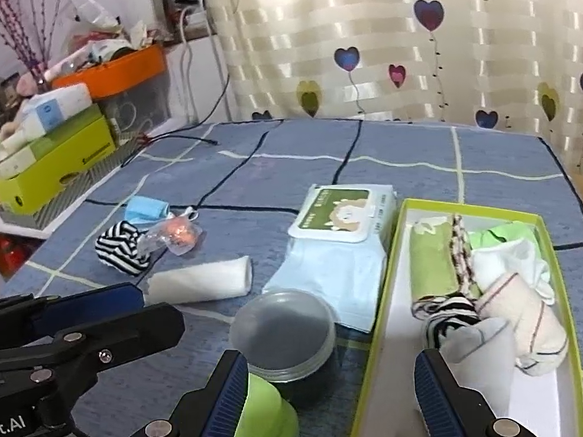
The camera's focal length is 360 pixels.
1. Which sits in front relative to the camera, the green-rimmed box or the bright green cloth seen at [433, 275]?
the green-rimmed box
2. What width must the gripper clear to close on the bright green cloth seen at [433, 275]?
36 millimetres
